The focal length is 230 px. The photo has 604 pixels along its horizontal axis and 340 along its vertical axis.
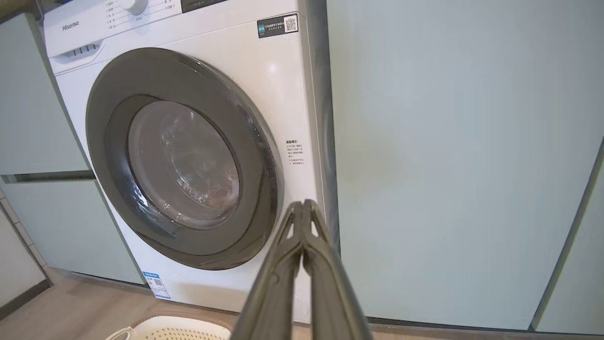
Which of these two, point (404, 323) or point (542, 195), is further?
point (404, 323)

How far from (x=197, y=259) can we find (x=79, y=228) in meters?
0.495

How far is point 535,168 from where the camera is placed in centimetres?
36.1

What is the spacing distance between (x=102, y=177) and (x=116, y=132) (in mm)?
127

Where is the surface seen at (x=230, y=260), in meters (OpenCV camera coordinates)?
(-0.166, 0.212, 0.530)

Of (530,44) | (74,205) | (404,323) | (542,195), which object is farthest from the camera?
(74,205)

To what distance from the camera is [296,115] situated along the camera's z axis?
40.7cm

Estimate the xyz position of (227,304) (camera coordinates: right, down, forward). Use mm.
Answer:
(-222, 399, 671)

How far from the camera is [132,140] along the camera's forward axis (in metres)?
0.535

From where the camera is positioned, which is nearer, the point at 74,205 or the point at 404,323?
the point at 404,323

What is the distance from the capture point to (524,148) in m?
0.355

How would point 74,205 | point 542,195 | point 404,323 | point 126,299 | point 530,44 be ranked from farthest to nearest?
point 126,299 > point 74,205 > point 404,323 > point 542,195 > point 530,44

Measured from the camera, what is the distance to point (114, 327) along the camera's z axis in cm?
71.0

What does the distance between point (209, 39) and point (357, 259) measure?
0.522 metres

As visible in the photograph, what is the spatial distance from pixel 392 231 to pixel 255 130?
0.330 metres

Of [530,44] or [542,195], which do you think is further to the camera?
[542,195]

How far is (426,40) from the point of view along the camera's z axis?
33.1 centimetres

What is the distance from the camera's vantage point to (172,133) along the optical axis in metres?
0.511

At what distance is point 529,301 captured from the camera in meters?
0.453

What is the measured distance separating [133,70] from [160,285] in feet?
2.129

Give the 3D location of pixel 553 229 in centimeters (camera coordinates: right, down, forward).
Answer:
(45.2, 10.8, 39.0)

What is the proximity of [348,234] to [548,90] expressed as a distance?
0.402m

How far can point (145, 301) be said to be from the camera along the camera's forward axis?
803mm
